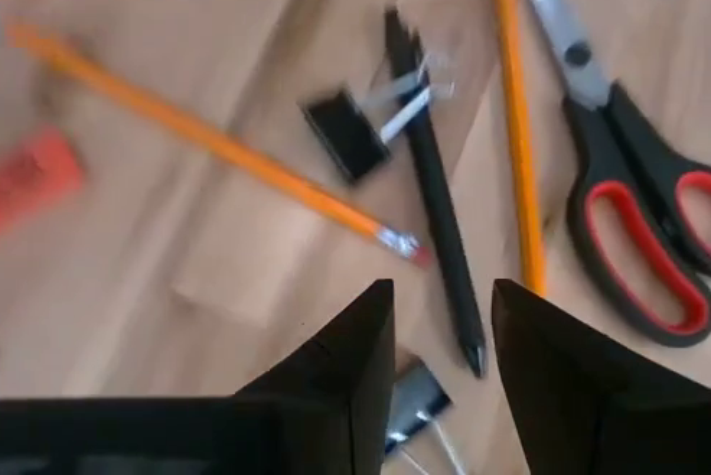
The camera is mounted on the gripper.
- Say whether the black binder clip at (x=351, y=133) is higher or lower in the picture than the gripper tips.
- The black binder clip at (x=351, y=133) is higher in the picture.
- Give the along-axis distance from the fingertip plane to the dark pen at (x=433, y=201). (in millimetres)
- The gripper's remaining advance to be level with the dark pen at (x=433, y=201) is 65 millimetres.
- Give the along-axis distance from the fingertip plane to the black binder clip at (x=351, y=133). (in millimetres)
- The gripper's remaining advance to be level with the black binder clip at (x=351, y=133) is 71 millimetres.
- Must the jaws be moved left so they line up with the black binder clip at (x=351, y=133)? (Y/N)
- Y
